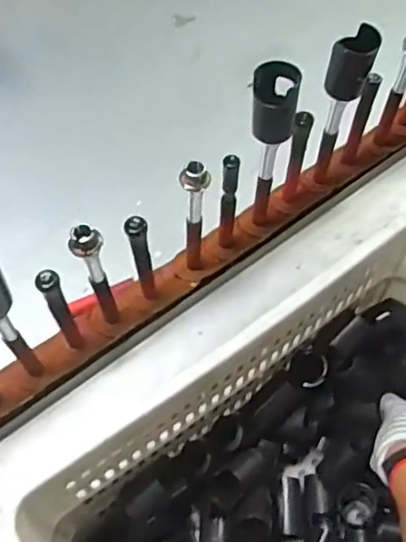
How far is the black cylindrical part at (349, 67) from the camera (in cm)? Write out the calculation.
Edges: (366, 23), (335, 100)
Actual size ≈ 8.2 cm
Apparent size = √((366 − 335)² + (100 − 23)²) = 83 px
Focal length ≈ 590 px
Distance from the camera = focal length × actual size ÷ apparent size = 590 × 8.2 ÷ 83 = 58.3 cm
